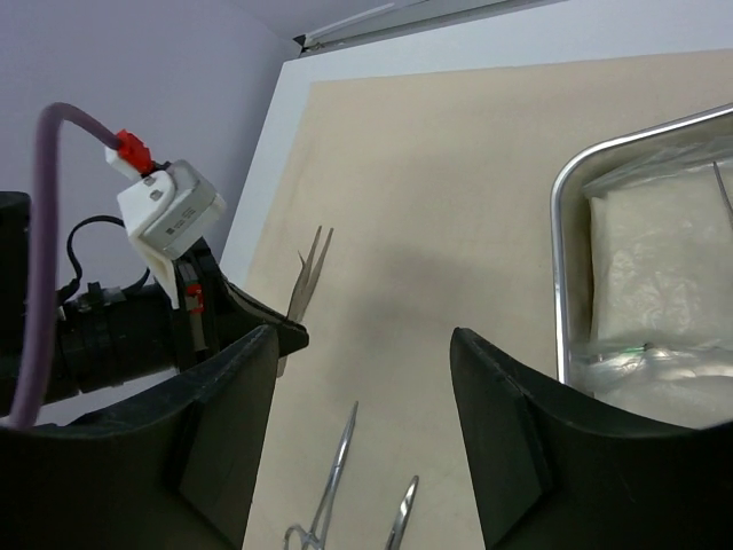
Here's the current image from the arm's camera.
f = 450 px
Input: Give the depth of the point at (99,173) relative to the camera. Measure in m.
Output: I'd estimate 0.546 metres.
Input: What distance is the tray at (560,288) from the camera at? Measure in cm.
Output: Around 24.3 centimetres.
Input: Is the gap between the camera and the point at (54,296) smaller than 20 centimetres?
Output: no
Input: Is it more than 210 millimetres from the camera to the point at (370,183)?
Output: yes
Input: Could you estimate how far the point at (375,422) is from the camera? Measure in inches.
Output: Its depth is about 14.4 inches.
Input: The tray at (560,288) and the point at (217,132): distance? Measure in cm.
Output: About 53.4 centimetres apart.
